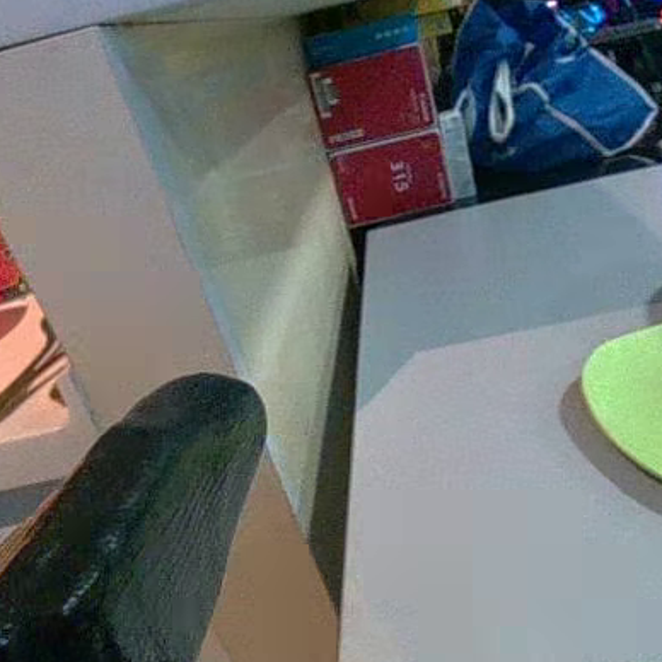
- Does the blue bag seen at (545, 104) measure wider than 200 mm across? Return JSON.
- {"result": true}
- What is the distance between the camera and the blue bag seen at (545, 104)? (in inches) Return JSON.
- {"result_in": 38}
